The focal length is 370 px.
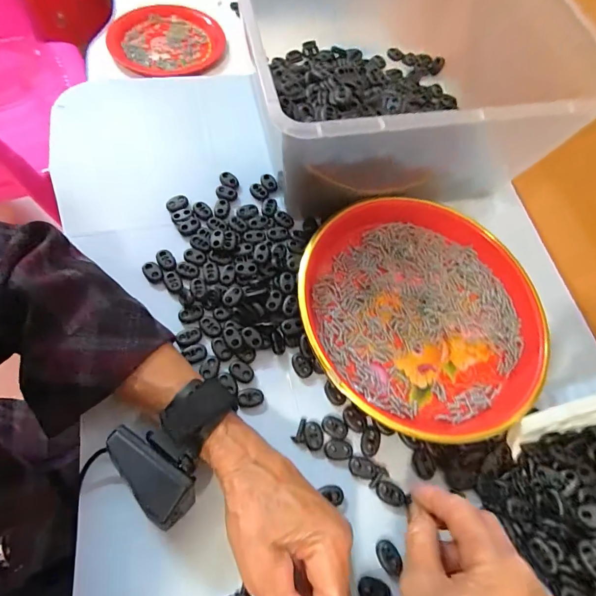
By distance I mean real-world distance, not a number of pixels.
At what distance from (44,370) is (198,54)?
0.541m

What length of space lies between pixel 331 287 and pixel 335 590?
0.211 m

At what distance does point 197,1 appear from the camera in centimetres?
71.1

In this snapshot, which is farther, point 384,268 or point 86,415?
point 384,268

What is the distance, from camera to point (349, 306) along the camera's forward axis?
1.068ft

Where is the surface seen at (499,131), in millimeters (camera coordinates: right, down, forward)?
(171, -141, 315)

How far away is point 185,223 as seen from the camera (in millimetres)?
358

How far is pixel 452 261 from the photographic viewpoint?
370 mm

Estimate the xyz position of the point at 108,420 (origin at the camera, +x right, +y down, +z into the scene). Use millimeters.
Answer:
(-147, 95, 289)

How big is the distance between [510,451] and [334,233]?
0.230m

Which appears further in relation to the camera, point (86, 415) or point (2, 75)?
point (2, 75)

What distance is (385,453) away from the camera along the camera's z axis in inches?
11.66

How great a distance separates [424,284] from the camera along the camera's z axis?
35.2 centimetres

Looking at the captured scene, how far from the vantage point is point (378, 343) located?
1.030ft

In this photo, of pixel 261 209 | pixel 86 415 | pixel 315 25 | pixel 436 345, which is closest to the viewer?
pixel 86 415

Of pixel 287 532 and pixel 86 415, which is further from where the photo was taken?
pixel 86 415

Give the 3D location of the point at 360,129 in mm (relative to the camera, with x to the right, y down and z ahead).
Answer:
(41, -111, 245)

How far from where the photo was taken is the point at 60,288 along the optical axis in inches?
9.98

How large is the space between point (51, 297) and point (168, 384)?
9.7cm

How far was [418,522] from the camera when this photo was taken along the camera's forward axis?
0.759 ft

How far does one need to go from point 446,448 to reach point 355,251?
0.184 m

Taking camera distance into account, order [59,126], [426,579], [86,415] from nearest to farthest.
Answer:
[426,579]
[86,415]
[59,126]

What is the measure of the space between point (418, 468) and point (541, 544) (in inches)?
3.58
